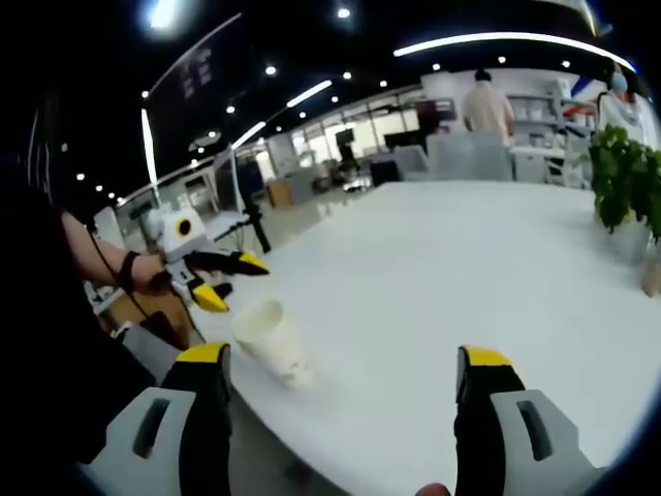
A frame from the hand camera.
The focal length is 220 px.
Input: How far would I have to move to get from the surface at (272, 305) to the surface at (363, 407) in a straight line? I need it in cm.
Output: It's about 17.2 cm.
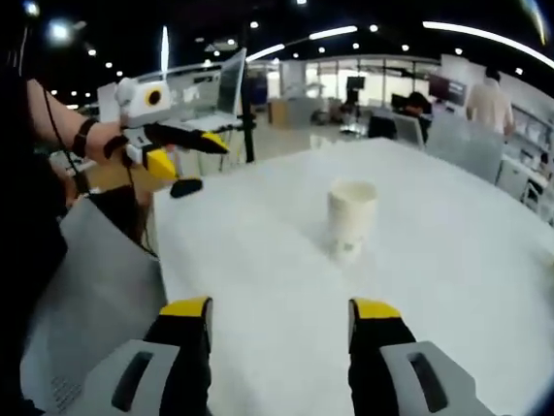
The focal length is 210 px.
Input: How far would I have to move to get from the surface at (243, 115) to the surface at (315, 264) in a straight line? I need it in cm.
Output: It's about 65.8 cm.
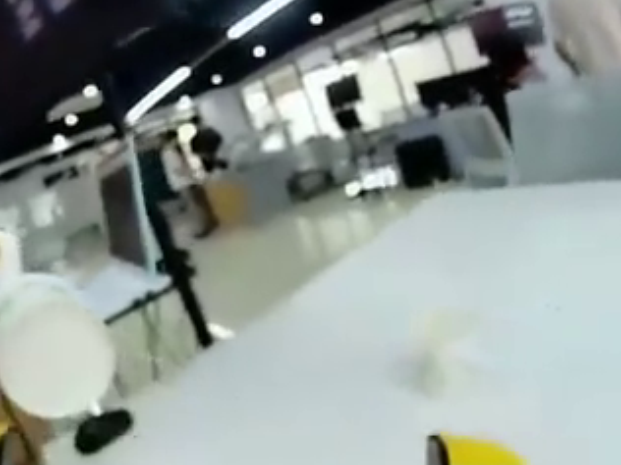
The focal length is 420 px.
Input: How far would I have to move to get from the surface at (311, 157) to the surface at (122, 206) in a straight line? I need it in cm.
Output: It's about 515.8 cm.
